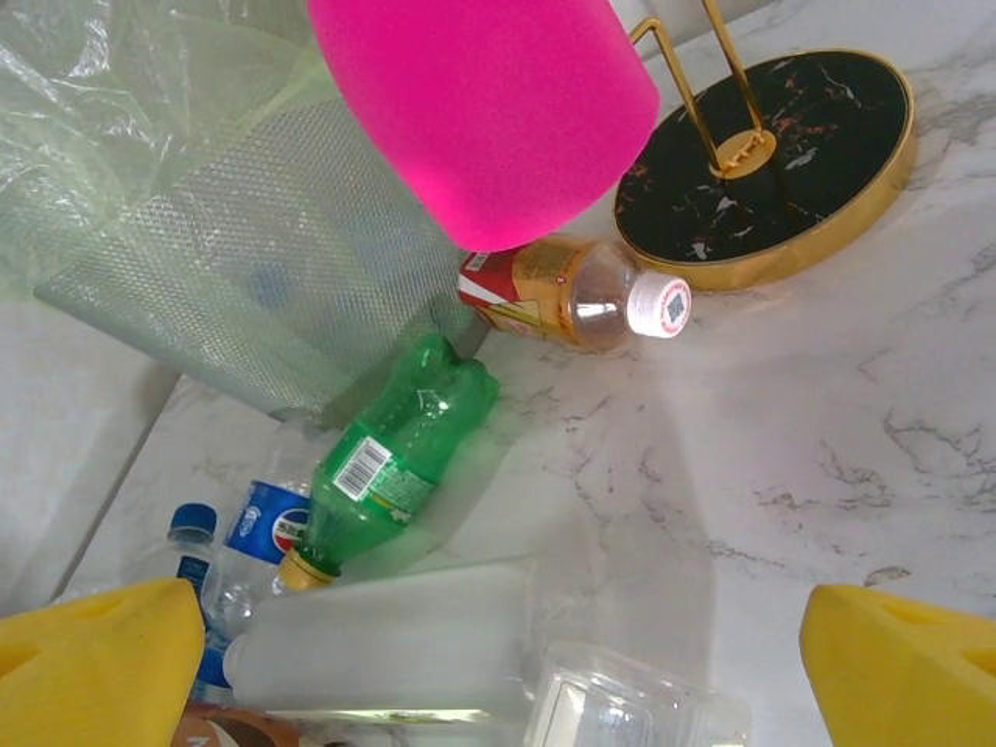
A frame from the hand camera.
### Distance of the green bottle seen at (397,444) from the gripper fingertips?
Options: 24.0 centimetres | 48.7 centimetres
24.0 centimetres

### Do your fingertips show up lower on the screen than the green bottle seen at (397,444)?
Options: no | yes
yes

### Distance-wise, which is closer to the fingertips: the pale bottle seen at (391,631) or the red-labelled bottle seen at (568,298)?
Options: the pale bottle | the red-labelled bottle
the pale bottle

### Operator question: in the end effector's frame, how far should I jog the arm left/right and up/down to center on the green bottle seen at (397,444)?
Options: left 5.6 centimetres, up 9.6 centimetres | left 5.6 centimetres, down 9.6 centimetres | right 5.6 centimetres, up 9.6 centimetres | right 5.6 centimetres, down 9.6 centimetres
left 5.6 centimetres, down 9.6 centimetres

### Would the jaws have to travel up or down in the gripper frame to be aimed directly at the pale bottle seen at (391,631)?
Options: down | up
down

